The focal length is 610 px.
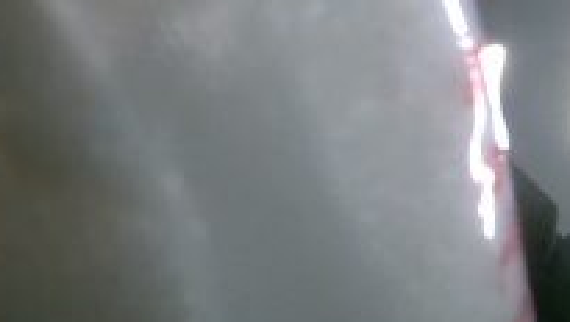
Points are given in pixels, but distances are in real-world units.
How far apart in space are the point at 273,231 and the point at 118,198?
0.015m

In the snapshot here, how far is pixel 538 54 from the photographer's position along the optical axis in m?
1.997

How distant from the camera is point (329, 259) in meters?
0.060

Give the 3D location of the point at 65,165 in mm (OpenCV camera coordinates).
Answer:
(-20, 0, 53)

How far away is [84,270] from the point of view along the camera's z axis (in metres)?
0.057

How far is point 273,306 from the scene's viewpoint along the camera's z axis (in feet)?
0.198

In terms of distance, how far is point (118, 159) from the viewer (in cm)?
5.3

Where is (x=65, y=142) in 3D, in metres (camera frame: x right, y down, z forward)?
(-0.020, -0.002, 0.052)

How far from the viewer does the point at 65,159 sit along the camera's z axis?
53 millimetres

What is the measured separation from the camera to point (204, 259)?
5.8 cm

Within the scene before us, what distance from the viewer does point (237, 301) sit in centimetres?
5.9

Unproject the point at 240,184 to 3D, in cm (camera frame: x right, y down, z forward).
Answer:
(-0.4, 0.2, 5.7)

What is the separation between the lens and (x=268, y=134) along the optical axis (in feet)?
0.185
